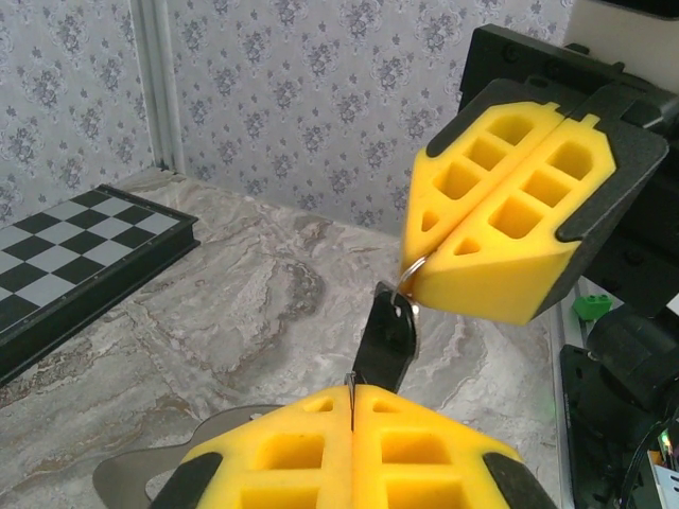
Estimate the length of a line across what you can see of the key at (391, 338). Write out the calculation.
Actual size ~ 1.6 cm
Edge pixels: (364, 330), (418, 346)
Size in pixels = sqrt((418 - 364)**2 + (346 - 330)**2) = 56 px
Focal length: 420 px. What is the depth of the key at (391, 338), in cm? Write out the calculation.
Distance = focal length * actual size / size in pixels = 420 * 1.6 / 56 = 12.0 cm
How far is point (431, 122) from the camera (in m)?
0.65
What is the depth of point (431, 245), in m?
0.11
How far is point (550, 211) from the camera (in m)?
0.10
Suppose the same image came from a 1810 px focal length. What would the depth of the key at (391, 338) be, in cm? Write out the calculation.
Distance = focal length * actual size / size in pixels = 1810 * 1.6 / 56 = 51.7 cm
